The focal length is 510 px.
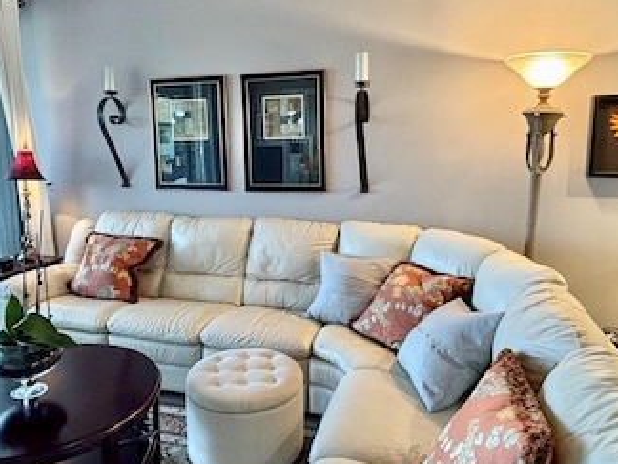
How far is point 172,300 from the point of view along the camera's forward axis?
3248mm

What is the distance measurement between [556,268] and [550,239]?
18cm

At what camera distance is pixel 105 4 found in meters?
3.64

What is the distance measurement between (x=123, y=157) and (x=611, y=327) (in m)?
3.46

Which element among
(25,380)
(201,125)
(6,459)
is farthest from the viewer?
(201,125)

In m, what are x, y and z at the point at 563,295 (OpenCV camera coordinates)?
(0.94, 0.23, 1.92)

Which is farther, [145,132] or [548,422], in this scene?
[145,132]

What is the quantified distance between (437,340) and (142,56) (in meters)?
2.88

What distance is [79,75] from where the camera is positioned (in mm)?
3805

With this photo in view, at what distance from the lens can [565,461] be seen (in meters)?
1.14

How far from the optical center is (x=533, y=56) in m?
2.55

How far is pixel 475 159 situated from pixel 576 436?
219cm

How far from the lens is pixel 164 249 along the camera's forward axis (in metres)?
3.45

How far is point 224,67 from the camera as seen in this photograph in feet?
11.3

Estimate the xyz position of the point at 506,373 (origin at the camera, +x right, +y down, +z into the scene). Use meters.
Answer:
(0.57, 0.40, 1.51)

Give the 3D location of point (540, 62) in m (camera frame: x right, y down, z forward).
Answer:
(1.16, -0.86, 2.56)

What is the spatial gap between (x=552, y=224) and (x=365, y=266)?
3.85 ft

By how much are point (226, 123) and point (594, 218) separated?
2.39 meters

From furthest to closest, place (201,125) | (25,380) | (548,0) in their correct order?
(201,125)
(548,0)
(25,380)

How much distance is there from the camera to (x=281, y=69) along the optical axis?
334 centimetres

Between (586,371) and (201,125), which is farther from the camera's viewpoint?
(201,125)

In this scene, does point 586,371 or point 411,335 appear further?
point 411,335

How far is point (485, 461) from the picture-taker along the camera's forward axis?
118 cm
